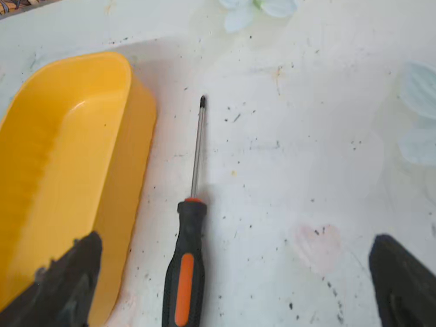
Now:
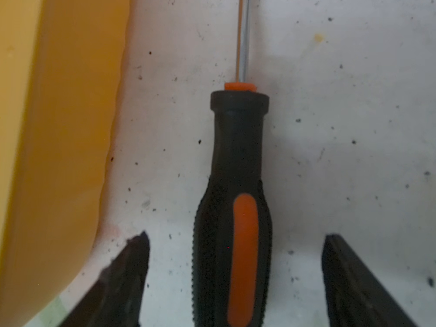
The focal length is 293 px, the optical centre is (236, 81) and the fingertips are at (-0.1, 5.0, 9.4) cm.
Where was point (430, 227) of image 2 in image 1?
[288, 271]
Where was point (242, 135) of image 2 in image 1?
[191, 224]
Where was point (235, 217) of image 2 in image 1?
[181, 266]
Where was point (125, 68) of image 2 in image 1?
[141, 197]
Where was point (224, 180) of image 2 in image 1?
[179, 248]
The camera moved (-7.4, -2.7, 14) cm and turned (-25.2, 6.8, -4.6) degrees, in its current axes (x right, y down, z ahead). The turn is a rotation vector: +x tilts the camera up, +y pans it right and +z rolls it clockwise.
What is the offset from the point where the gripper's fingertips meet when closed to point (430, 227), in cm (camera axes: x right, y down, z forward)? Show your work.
Match in image 1: (288, 271)
Lens distortion: small
Corrected for the turn = (288, 271) rotated by (25.2, -6.8, 4.6) degrees = (239, 122)
Disparity in x = 239 − 430 = -191 px
Pixels from centre = 239 − 236 = 3 px
Depth = (focal length × move right − pixels from centre × move ahead) ÷ disparity = (293 × (-7.4) − 3 × 14) ÷ (-191) = (-2168.2 − 42) ÷ (-191) = -2210.2 ÷ (-191) = 11.6 cm
Right of the camera ≈ 7.7 cm
Down from the camera ≈ 5.4 cm
From the fingertips = (right, down, depth) − fingertips = (7.7, 5.4, 11.6) − (-0.1, 5.0, 9.4) = (7.8, 0.4, 2.2) cm
Would closing now pinch that exact spot? no
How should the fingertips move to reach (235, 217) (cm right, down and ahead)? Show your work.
Match in image 1: (181, 266)
Lens distortion: small, but non-square pixels can throw off triangulation
Estimated depth ≈ 10.0 cm
Right of the camera ≈ 0.0 cm
Down from the camera ≈ 4.3 cm
From the fingertips = (right, down, depth) − fingertips = (0.0, 4.3, 10.0) − (-0.1, 5.0, 9.4) = (0.1, -0.7, 0.6) cm
Would closing now pinch that exact spot? maybe
